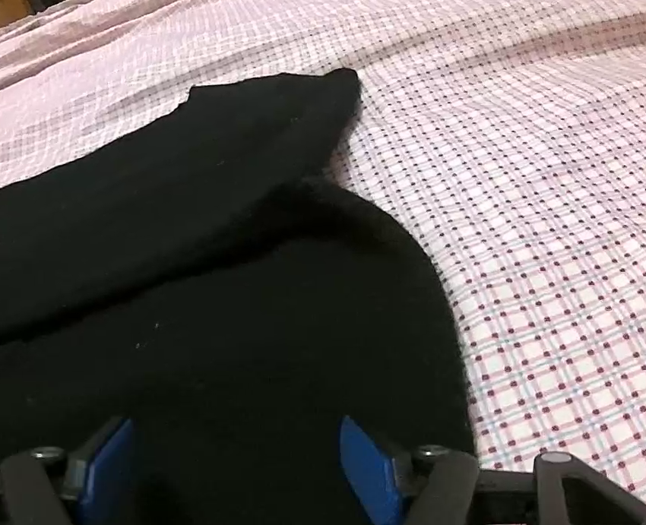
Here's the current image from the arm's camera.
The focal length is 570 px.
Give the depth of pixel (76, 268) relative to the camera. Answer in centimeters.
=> about 27.2 centimeters
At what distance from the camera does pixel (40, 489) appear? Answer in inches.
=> about 2.9 inches
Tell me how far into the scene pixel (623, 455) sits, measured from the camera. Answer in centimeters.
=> about 13.2 centimeters
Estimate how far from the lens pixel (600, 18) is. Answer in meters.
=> about 0.319 meters
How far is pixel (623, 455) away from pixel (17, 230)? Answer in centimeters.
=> about 36.0 centimeters
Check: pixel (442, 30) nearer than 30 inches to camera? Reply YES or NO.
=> YES
